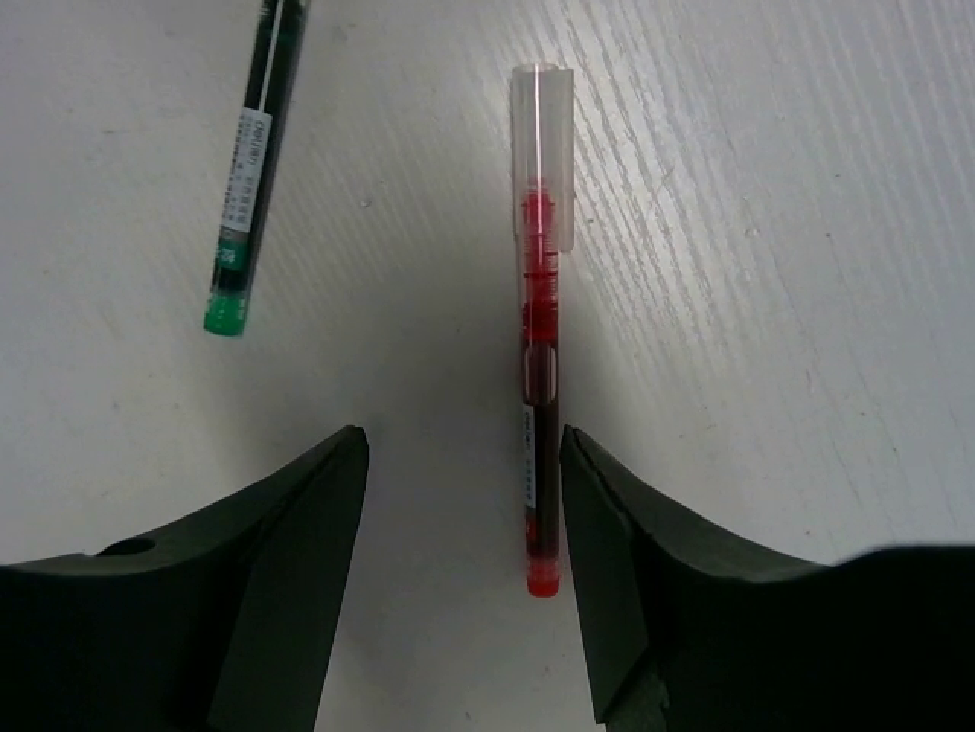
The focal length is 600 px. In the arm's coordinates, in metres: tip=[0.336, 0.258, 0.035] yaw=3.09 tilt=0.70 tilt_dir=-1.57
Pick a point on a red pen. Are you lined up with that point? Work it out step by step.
Red pen: pixel (543, 133)
Where the gripper would land if lowered straight down: (469, 420)
Error right in the image ≈ 0.018 m
Error up in the image ≈ 0.076 m
Image right, in the arm's axes = (cos(yaw), sin(yaw)) = (cos(3.09), sin(3.09)) = (-0.999, 0.052)
Image up, in the arm's axes = (-sin(yaw), cos(yaw)) = (-0.052, -0.999)
Move = error right · image right + error up · image up = 0.018 · (-0.999, 0.052) + 0.076 · (-0.052, -0.999) = (-0.022, -0.075) m
Goal = tip + move = (0.336, 0.258) + (-0.022, -0.075) = (0.314, 0.183) m
Distance to move = √((-0.022)² + (-0.075)²) = 0.078 m
Lined up (within 0.02 m)? 0.078 ≥ 0.02, so no
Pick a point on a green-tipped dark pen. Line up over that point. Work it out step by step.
Green-tipped dark pen: pixel (224, 285)
Where the gripper would land if lowered straight down: (469, 420)
Error right in the image ≈ -0.065 m
Error up in the image ≈ 0.037 m
Image right, in the arm's axes = (cos(yaw), sin(yaw)) = (cos(3.09), sin(3.09)) = (-0.999, 0.052)
Image up, in the arm's axes = (-sin(yaw), cos(yaw)) = (-0.052, -0.999)
Move = error right · image right + error up · image up = -0.065 · (-0.999, 0.052) + 0.037 · (-0.052, -0.999) = (0.063, -0.040) m
Goal = tip + move = (0.336, 0.258) + (0.063, -0.040) = (0.399, 0.218) m
Distance to move = √(0.063² + (-0.040)²) = 0.075 m
Already lined up (within 0.02 m)? 0.075 ≥ 0.02, so no
